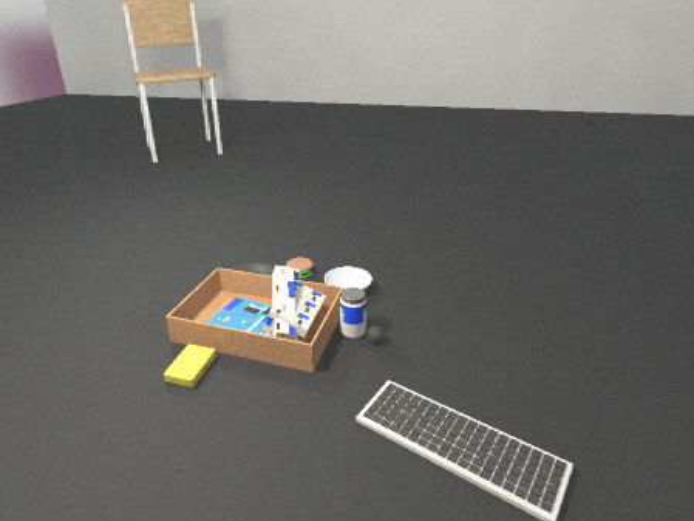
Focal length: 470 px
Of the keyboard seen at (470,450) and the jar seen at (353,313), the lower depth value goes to the keyboard.
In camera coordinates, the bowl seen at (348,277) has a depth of 143.6 centimetres.
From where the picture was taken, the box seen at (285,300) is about 114.4 centimetres away.
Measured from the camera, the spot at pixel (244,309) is 127.0 centimetres away.
